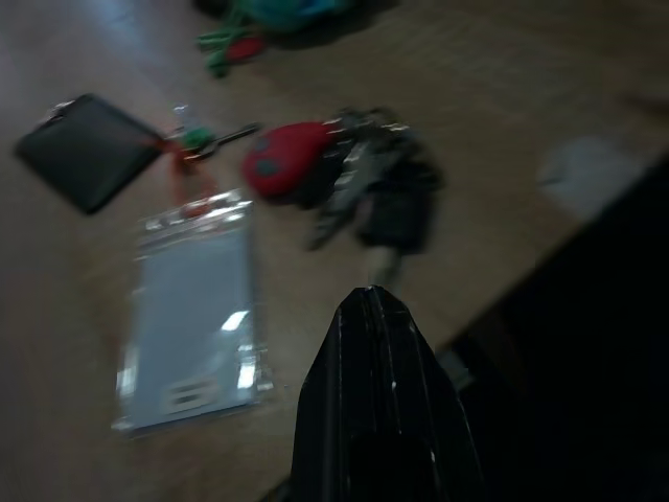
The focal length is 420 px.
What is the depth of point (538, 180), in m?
0.180
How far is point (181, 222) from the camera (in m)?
0.209
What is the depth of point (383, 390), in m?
0.070
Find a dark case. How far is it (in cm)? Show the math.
Pixel: (115, 146)
Endpoints: (51, 185), (124, 113)
Span in pixels = sqrt((124 - 51)^2 + (185 - 113)^2) = 103 px
Real span ≈ 6.3 cm
Depth = focal length * real span / span in pixels = 420 * 6.3 / 103 = 25.7 cm
